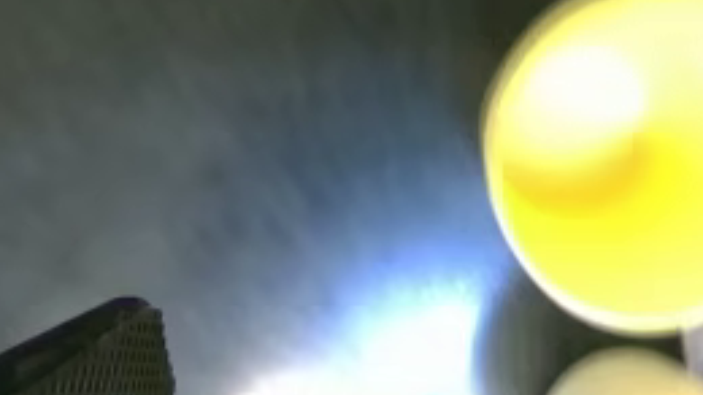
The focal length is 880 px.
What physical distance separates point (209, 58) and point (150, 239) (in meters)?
0.053

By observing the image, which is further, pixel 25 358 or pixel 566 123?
pixel 566 123

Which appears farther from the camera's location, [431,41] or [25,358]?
[431,41]

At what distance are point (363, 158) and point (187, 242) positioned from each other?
5.4cm

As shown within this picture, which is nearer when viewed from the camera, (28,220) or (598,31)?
(598,31)

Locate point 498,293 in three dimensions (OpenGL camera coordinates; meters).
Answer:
(0.046, -0.029, -0.270)

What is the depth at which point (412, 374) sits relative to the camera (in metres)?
0.271

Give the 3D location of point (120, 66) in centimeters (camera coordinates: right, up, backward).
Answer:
(-6.2, 3.7, -25.5)

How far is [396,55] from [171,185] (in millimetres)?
73

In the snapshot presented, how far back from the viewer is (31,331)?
0.863 feet

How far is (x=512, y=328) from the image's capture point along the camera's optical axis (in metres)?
0.271

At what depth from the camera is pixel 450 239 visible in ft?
0.875

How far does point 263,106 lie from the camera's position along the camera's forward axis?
25.9cm

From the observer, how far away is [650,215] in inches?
9.12

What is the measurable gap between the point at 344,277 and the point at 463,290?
0.118ft

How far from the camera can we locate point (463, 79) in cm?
26.1

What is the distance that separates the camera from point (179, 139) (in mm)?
258

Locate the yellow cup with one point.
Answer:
(644, 155)
